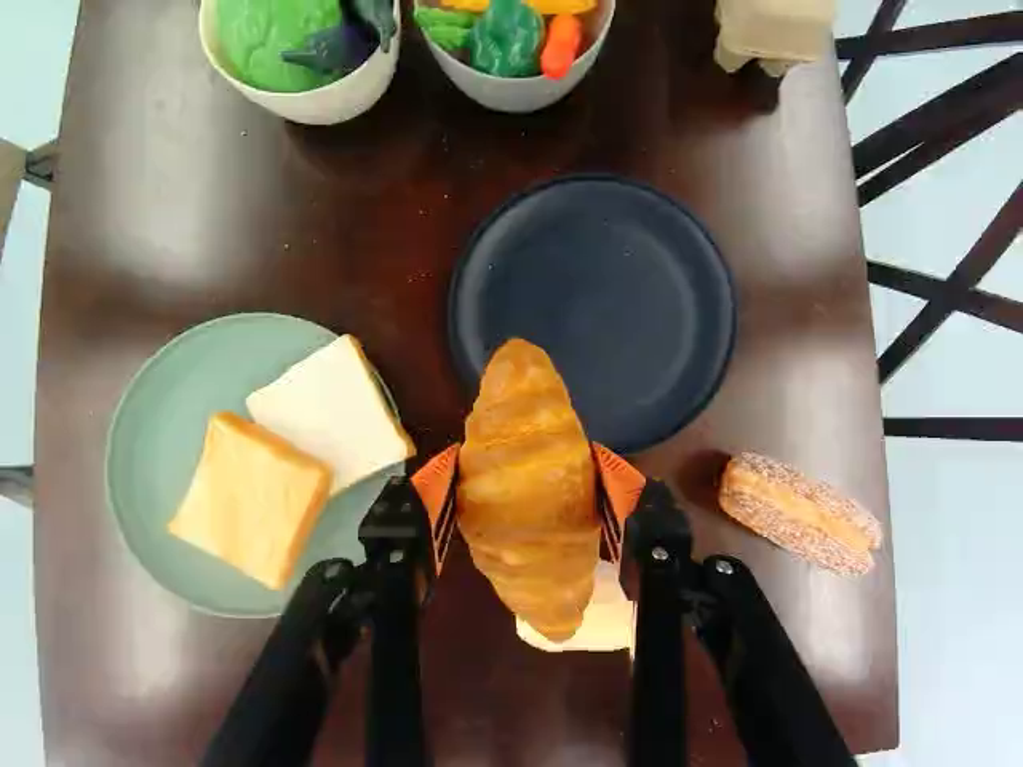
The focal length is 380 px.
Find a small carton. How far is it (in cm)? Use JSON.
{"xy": [772, 29], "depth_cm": 32.1}
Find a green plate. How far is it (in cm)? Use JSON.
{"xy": [141, 464], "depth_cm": 32.9}
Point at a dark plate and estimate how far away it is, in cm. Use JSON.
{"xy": [616, 304], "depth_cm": 35.2}
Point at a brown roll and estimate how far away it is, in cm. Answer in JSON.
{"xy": [800, 512], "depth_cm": 29.3}
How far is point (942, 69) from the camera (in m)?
1.143
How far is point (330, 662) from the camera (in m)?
0.109
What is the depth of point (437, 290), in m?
0.355
